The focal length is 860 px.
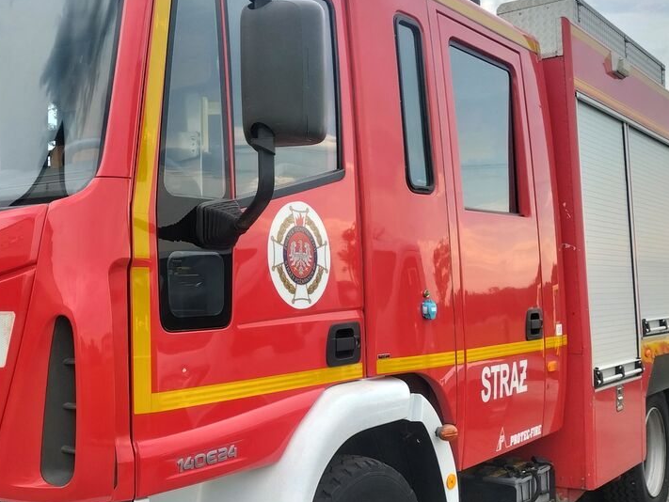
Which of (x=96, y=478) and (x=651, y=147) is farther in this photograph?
(x=651, y=147)

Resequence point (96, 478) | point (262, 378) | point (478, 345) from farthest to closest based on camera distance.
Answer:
point (478, 345)
point (262, 378)
point (96, 478)

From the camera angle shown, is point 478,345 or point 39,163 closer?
point 39,163

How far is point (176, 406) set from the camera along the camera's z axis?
230cm

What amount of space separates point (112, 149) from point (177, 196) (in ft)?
0.76

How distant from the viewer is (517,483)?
4.20 meters

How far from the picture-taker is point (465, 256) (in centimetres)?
370

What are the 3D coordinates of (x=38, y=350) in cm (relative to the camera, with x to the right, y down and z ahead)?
(-74, 25, 211)

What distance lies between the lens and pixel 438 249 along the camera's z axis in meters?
3.50

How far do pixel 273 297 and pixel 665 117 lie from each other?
15.2 feet

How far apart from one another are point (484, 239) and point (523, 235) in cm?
43

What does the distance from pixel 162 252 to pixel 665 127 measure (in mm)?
4983

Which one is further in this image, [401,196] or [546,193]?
[546,193]

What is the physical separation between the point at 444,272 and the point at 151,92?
1593mm

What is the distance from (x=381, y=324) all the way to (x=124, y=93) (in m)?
1.30

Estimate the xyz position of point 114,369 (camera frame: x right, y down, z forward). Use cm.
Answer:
(-55, 30, 212)

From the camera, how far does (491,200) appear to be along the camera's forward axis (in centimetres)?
406

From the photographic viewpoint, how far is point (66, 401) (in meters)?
2.11

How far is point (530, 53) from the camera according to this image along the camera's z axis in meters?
4.68

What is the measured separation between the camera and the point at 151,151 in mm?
2324

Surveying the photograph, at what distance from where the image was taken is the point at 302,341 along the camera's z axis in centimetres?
278

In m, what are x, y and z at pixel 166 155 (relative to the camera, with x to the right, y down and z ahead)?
(-0.47, -0.26, 2.38)

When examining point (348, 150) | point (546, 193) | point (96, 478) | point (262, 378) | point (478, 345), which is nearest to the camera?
point (96, 478)
